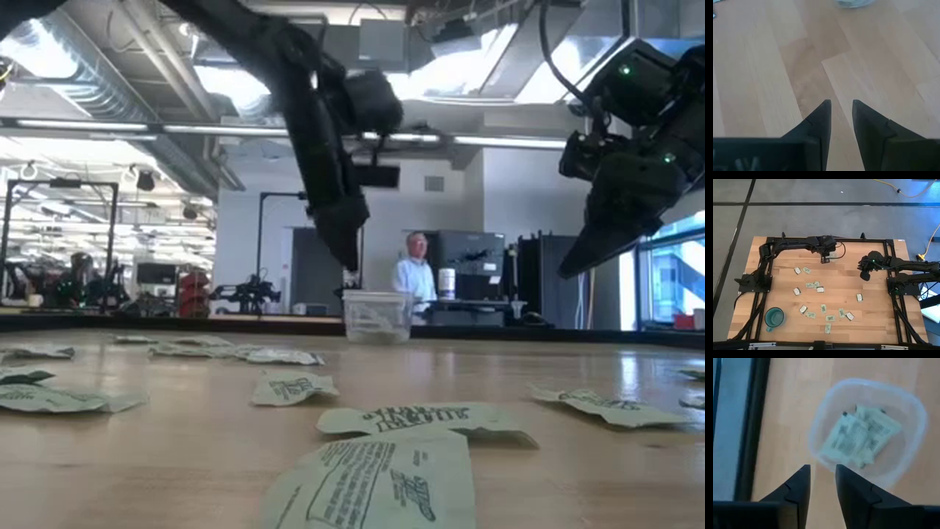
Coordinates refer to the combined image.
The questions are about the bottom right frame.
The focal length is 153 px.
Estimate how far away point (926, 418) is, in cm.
15.7
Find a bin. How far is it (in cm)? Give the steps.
Position in the image: (869, 433)
Endpoints: (816, 413), (918, 446)
Span in the image = √((918 − 816)² + (446 − 413)²) = 107 px
Physical span ≈ 12.0 cm
Depth = focal length × physical span / span in the image = 153 × 12.0 / 107 = 17.2 cm
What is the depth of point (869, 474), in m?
0.178
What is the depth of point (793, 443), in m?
0.214
